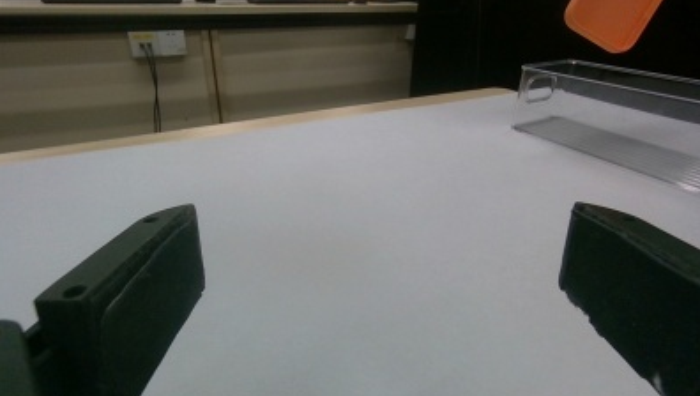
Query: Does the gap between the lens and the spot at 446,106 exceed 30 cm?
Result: yep
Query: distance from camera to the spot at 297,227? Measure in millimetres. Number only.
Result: 270
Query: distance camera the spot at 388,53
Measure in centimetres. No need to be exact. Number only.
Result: 178
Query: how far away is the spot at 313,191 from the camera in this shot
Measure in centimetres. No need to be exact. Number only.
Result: 31
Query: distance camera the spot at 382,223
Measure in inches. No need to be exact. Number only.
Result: 11
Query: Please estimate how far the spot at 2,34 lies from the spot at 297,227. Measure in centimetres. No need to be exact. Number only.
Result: 130
